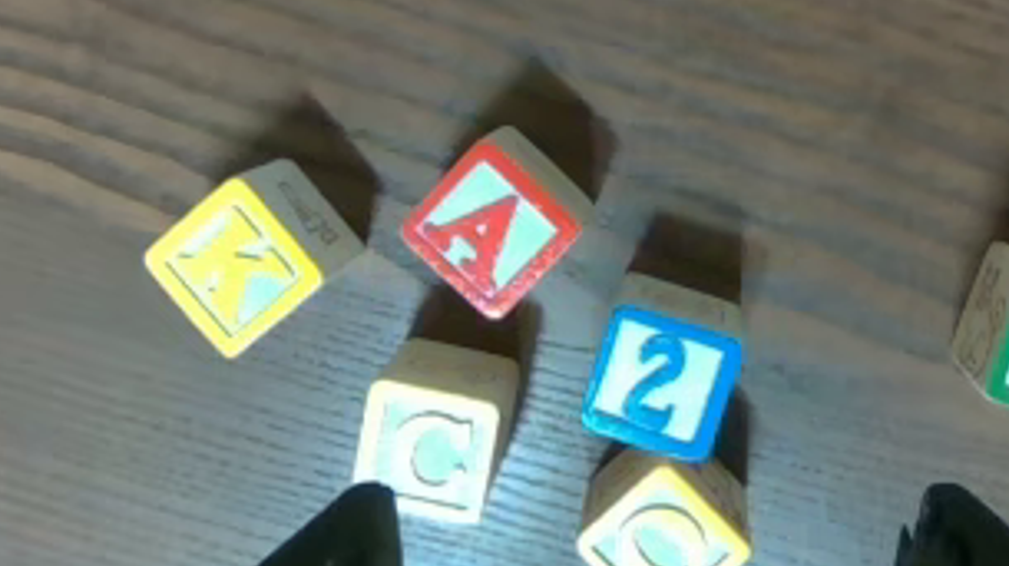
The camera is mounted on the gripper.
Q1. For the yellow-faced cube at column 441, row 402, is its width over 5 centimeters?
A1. nope

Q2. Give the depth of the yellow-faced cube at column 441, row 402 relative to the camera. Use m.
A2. Maybe 0.236 meters.

